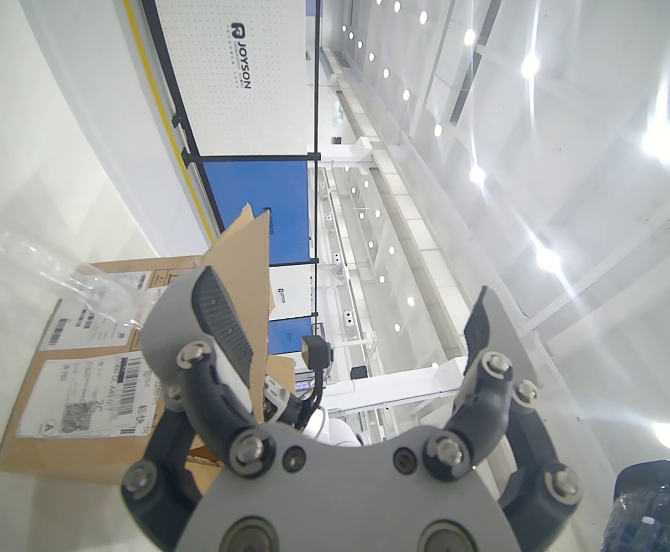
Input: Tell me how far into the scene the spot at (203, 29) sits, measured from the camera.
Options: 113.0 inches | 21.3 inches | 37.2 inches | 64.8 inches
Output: 64.8 inches
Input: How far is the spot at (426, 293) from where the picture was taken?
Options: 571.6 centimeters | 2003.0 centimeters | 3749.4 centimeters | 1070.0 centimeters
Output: 571.6 centimeters
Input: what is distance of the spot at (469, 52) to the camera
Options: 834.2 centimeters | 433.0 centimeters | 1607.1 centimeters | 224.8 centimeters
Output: 433.0 centimeters
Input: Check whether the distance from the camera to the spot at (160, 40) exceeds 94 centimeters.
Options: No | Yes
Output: Yes
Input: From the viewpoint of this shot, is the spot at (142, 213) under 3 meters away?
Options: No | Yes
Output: Yes
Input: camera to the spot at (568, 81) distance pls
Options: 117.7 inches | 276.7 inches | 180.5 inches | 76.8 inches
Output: 117.7 inches
